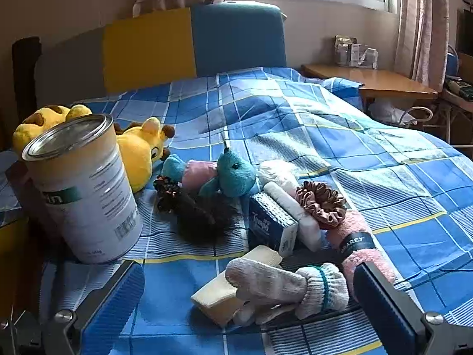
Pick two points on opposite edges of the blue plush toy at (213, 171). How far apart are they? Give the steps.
Physical span ≈ 15.2 cm
Edges: (162, 169), (256, 173)
Apparent span = sqrt((256 - 162)^2 + (173 - 169)^2) = 94 px
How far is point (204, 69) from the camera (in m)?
0.915
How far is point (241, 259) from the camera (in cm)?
22.9
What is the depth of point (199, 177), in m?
0.391
